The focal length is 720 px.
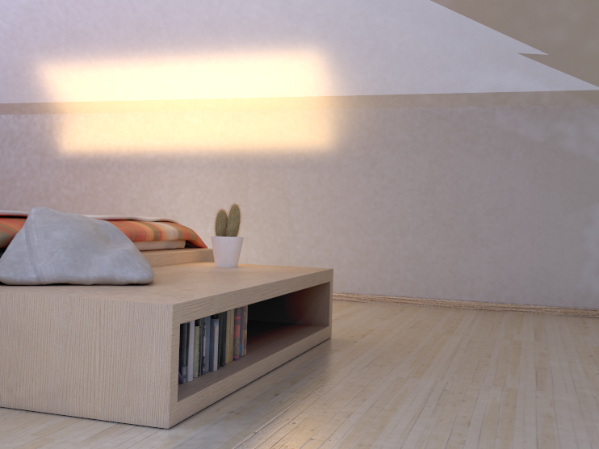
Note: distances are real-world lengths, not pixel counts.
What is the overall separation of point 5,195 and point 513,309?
3.76 metres

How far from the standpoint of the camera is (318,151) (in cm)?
466

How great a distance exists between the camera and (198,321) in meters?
2.10

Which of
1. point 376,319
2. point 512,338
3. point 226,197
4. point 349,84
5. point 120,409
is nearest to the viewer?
point 120,409

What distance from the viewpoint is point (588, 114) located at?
13.6 ft

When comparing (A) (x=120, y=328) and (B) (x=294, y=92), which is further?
(B) (x=294, y=92)

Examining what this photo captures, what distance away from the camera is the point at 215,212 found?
16.0ft

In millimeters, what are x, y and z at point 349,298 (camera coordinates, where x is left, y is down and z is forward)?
(-317, 470, 4578)

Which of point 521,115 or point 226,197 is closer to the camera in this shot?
point 521,115

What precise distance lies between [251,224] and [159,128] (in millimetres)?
970

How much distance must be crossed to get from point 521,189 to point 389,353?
6.10ft

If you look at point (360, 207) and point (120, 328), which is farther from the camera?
point (360, 207)

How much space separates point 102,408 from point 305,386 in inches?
26.6

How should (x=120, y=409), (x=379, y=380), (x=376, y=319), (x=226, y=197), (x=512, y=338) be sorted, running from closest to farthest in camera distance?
(x=120, y=409) → (x=379, y=380) → (x=512, y=338) → (x=376, y=319) → (x=226, y=197)

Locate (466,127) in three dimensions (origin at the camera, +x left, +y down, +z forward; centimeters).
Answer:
(-102, -59, 437)

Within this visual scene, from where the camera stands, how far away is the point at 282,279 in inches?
101

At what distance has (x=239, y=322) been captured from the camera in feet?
7.73

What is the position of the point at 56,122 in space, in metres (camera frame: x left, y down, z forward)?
(1.80, -0.76, 5.28)

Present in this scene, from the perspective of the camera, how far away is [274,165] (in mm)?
4754

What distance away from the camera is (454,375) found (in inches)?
98.1

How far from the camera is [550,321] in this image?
3.91m

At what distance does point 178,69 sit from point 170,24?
1.07 ft

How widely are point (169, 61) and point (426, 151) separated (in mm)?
1776
